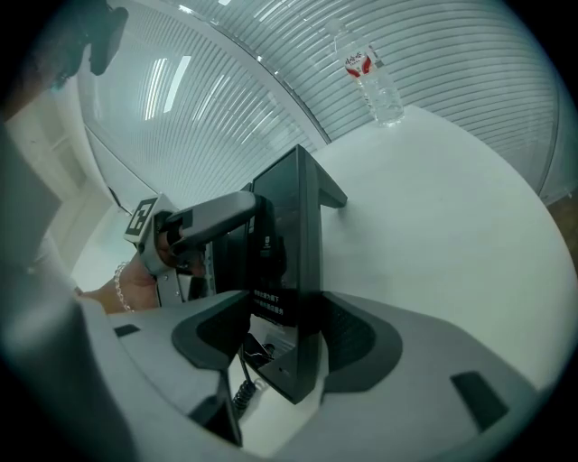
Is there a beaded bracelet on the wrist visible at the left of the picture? Yes, a beaded bracelet is on the wrist.
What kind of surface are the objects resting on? A smooth white tabletop
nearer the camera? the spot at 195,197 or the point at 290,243 The point at 290,243.
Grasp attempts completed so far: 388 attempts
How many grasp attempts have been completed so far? 388 attempts
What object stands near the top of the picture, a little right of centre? It is a clear plastic bottle with a red and white label.
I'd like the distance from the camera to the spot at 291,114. ~0.300 metres.
